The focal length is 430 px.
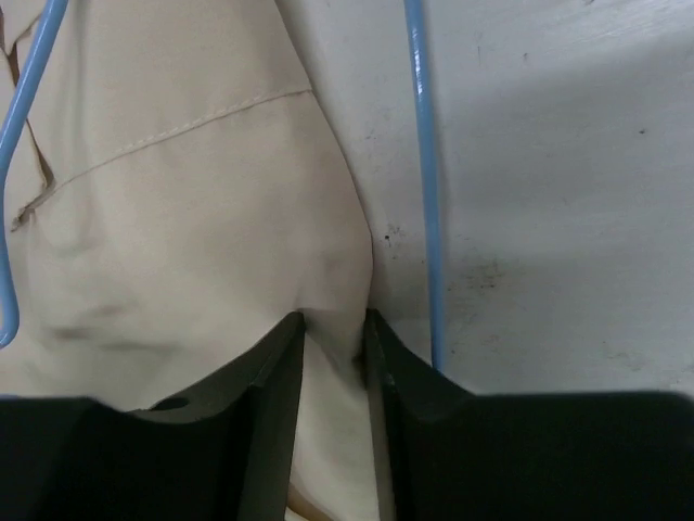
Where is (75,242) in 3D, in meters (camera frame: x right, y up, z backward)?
(-0.116, 0.009, -0.180)

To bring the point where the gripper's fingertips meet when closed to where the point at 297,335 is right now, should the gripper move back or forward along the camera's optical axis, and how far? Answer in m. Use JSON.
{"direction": "back", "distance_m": 0.023}

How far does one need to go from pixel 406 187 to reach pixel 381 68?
32 millimetres

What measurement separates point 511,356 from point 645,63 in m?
0.079

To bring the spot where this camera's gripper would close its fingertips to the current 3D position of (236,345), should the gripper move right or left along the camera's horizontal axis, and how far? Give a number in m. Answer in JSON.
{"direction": "left", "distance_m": 0.036}

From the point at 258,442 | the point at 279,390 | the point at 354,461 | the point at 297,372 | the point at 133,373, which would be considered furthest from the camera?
the point at 133,373

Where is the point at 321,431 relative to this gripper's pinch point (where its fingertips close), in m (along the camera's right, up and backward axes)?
(-0.005, -0.040, -0.003)

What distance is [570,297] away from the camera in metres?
0.108

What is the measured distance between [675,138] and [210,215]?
0.128m

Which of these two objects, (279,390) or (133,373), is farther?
(133,373)

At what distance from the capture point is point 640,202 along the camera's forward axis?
0.302ft

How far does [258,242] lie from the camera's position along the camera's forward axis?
0.139 m

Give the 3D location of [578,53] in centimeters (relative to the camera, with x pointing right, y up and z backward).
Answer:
(4.8, 4.4, -8.8)

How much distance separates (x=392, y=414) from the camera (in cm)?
6.2

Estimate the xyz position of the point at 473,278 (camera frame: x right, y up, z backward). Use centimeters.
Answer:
(3.5, -0.4, -12.2)

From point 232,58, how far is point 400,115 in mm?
53

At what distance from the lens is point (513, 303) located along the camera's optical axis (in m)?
0.118

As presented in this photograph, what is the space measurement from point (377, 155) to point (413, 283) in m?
0.041

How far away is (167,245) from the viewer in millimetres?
156

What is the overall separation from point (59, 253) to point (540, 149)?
0.640ft

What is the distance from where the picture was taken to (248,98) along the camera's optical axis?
12.8 centimetres

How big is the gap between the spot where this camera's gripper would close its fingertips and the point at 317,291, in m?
0.019

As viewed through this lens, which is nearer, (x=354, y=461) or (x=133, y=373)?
(x=354, y=461)

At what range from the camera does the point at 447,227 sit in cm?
12.1

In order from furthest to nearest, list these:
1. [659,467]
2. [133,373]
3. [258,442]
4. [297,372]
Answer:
[133,373] → [297,372] → [258,442] → [659,467]

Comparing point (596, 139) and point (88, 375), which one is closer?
point (596, 139)

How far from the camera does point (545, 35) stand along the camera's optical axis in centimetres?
9.0
